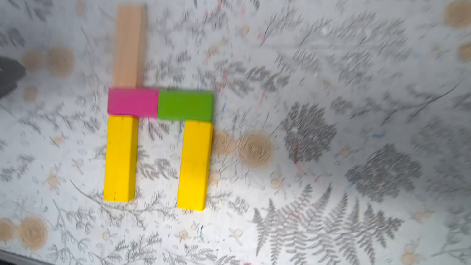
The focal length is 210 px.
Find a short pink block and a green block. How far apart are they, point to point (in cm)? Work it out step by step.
Short pink block: at (128, 102), depth ≈ 24.0 cm
Green block: at (182, 106), depth ≈ 23.4 cm
Difference across the image ≈ 6.3 cm
Depth difference = 24.0 - 23.4 = 0.6 cm
Straight-line distance = √(difference across the image² + depth difference²) = √(6.3² + 0.6²) = 6.3 cm
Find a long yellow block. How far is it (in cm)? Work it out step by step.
Pixel: (197, 130)
Edges: (181, 164), (208, 167)
Span in pixels = √((208 - 181)² + (167 - 164)²) = 27 px
Actual span ≈ 3.1 cm
Depth = focal length × actual span / span in pixels = 210 × 3.1 / 27 = 24.1 cm
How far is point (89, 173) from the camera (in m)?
0.259
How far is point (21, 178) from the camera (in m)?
0.267
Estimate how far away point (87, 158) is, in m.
0.259
